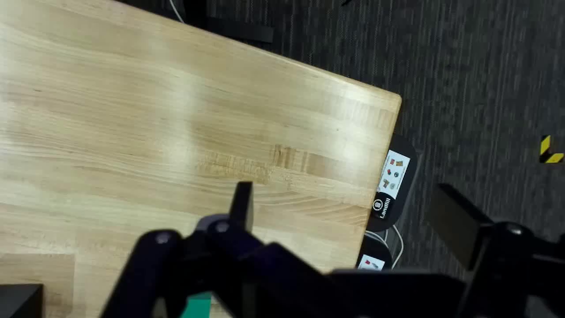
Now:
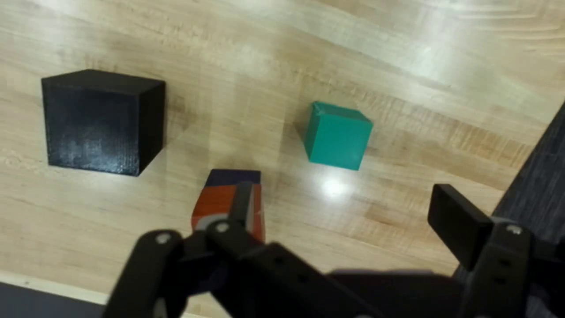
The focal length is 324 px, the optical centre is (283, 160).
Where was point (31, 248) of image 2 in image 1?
out of view
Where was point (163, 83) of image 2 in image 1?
[41, 285]
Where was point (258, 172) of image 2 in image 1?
out of view
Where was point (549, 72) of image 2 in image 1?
[343, 231]
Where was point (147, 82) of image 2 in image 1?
[23, 293]
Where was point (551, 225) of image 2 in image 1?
hidden
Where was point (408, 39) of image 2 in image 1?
hidden
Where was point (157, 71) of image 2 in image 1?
[35, 277]
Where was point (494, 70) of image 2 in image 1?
[305, 236]
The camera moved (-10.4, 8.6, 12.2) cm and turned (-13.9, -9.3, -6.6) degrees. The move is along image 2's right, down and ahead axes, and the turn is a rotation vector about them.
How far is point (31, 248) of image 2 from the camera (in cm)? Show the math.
In image 1: out of view, so can't triangulate
Depth ~ 35.4 cm
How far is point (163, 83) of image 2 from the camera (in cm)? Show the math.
In image 1: (41, 285)
Lens distortion: small
Without the rotation = (41, 285) rotated by (13.9, 9.3, 6.6) degrees = (117, 172)
Parallax in y = 172 - 83 = 89 px
Pixels from centre = 172 - 160 = 12 px
Depth = (focal length * move down - pixels from centre * move ahead) / parallax = (324 * 8.6 - 12 * 12.2) / 89 = (2786.4 - 146.4) / 89 = 2640 / 89 = 29.7 cm
